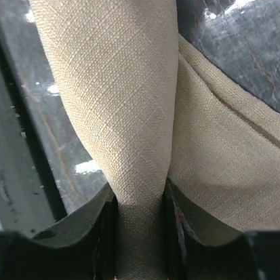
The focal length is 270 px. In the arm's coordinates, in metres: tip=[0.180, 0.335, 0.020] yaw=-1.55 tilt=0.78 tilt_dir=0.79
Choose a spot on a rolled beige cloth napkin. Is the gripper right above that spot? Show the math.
Rolled beige cloth napkin: at (132, 86)
Going straight down, the gripper lands at: (151, 177)
Error right in the picture ~ 0.014 m, after correcting for the viewing angle (in raw pixels, the point is left of the landing spot)
Error up in the picture ~ 0.058 m
Picture right, in the arm's axes = (cos(yaw), sin(yaw)) = (cos(-1.55), sin(-1.55)) = (0.021, -1.000)
Picture up, in the arm's axes = (-sin(yaw), cos(yaw)) = (1.000, 0.021)
Move = error right * picture right + error up * picture up = 0.014 * (0.021, -1.000) + 0.058 * (1.000, 0.021) = (0.058, -0.013) m
Target = tip + move = (0.180, 0.335) + (0.058, -0.013) = (0.238, 0.322) m
Length of the move = sqrt(0.058**2 + (-0.013)**2) = 0.059 m
Lined up (within 0.02 m)? 0.059 >= 0.02, so no
